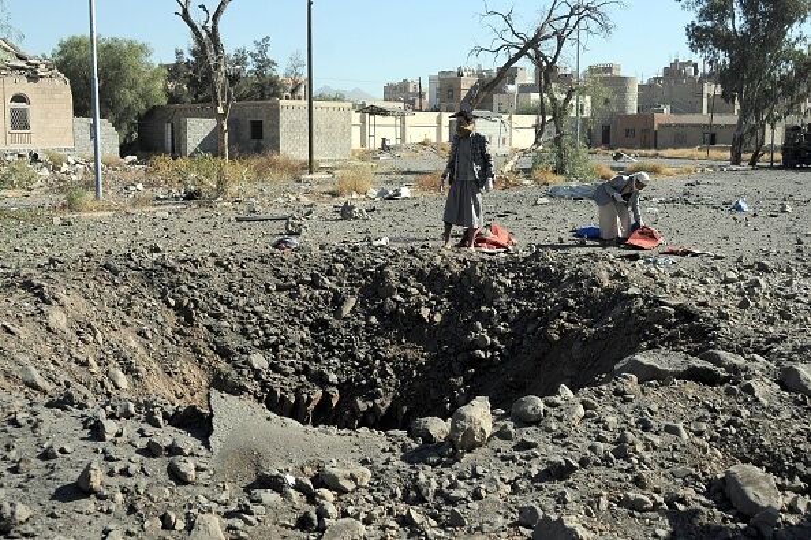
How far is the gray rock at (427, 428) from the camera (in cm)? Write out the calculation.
Edges: (410, 430), (449, 430)
Real size ≈ 19.5 cm
Size in the image = 449 - 410 = 39 px
Focal length ≈ 960 px
Depth = focal length × real size / size in the image = 960 × 19.5 / 39 = 480.0 cm
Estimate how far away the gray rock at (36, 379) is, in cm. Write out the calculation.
Edges: (21, 367), (47, 393)
Real size ≈ 21.3 cm
Size in the image = √((47 - 21)² + (393 - 367)²) = 37 px
Depth = focal length × real size / size in the image = 960 × 21.3 / 37 = 552.6 cm
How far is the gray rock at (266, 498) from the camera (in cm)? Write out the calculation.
Edges: (250, 496), (282, 500)
Real size ≈ 14.1 cm
Size in the image = √((282 - 250)² + (500 - 496)²) = 32 px
Depth = focal length × real size / size in the image = 960 × 14.1 / 32 = 423.0 cm
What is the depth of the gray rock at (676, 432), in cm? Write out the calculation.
Edges: (663, 425), (688, 437)
Real size ≈ 13.3 cm
Size in the image = √((688 - 663)² + (437 - 425)²) = 28 px
Depth = focal length × real size / size in the image = 960 × 13.3 / 28 = 456.0 cm
